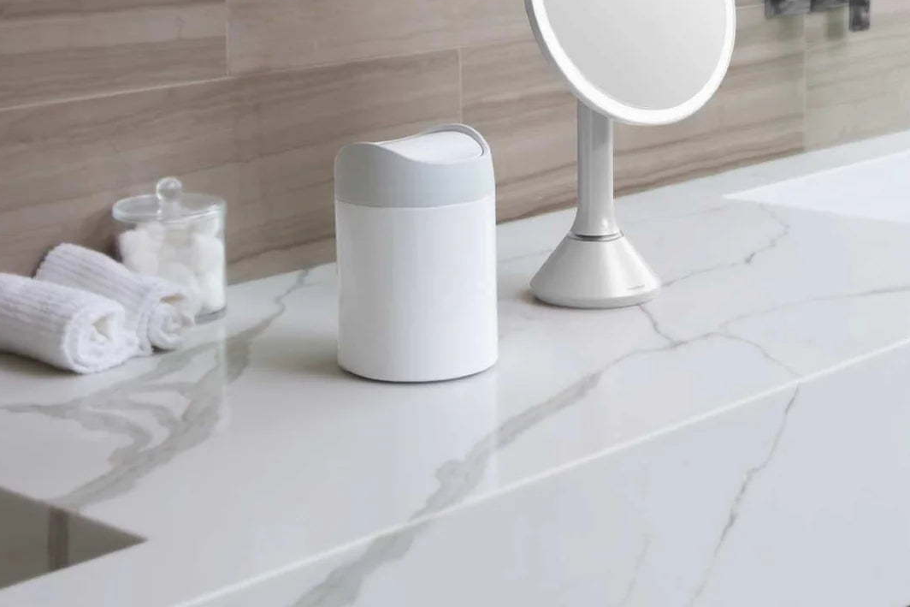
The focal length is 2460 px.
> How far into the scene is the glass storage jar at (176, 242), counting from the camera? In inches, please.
approximately 81.3 inches
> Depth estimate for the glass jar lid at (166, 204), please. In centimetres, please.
approximately 207.9 centimetres
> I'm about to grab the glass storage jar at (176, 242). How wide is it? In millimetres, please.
approximately 95 millimetres
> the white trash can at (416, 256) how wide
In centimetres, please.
approximately 11.9 centimetres
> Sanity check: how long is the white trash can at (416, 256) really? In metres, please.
approximately 0.186 metres
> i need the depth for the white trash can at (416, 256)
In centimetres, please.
approximately 185.5 centimetres
